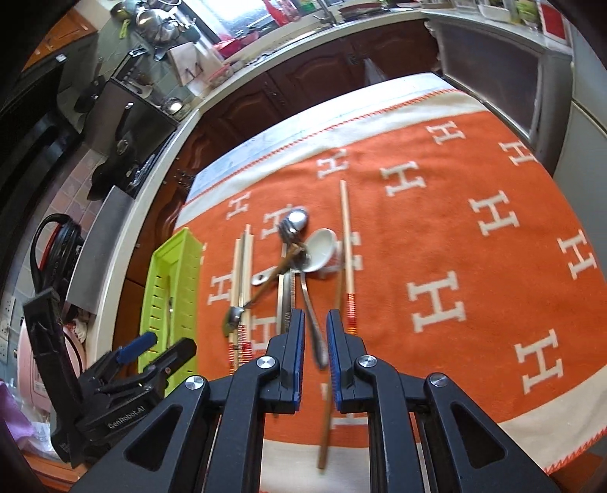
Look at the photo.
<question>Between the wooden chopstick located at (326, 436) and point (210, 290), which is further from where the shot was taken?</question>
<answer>point (210, 290)</answer>
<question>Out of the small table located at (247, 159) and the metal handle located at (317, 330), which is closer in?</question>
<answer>the metal handle</answer>
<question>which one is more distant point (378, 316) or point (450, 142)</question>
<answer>point (450, 142)</answer>
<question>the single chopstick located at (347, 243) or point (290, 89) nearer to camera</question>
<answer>the single chopstick located at (347, 243)</answer>
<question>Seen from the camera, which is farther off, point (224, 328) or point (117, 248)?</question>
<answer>point (117, 248)</answer>
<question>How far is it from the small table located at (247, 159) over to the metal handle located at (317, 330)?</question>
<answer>40.2 cm</answer>
